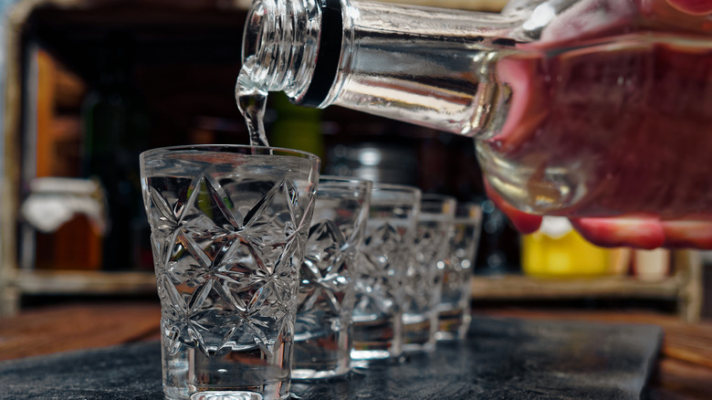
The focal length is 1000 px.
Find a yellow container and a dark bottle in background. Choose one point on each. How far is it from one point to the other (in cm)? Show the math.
Yellow container: at (562, 252), depth ≈ 119.3 cm
Dark bottle in background: at (116, 149), depth ≈ 115.4 cm
Gap in the image plane ≈ 53.6 cm
Depth gap = 119.3 - 115.4 = 3.9 cm
Total distance = √(gap in the image plane² + depth gap²) = √(53.6² + 3.9²) = 53.7 cm
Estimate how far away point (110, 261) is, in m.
1.157
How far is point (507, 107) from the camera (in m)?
0.632
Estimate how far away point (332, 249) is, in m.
0.646
